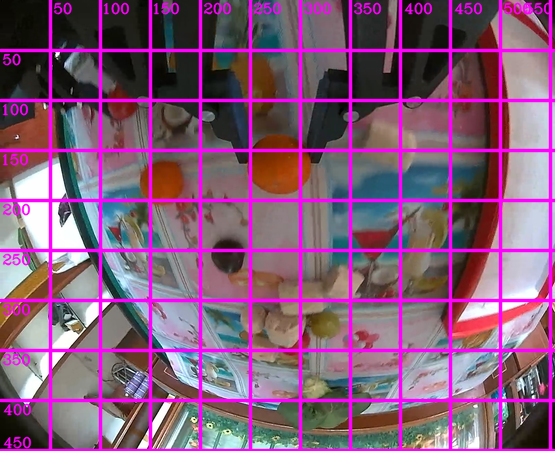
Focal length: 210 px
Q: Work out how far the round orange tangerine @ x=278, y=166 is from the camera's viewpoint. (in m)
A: Approx. 0.105 m.
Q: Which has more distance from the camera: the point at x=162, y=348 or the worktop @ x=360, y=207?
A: The point at x=162, y=348.
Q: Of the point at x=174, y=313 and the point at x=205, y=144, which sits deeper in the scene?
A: The point at x=174, y=313.
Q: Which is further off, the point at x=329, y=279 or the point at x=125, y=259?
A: The point at x=125, y=259.
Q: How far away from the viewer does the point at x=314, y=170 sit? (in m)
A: Approx. 0.132 m.
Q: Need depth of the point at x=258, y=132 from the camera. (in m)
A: Approx. 0.130 m.
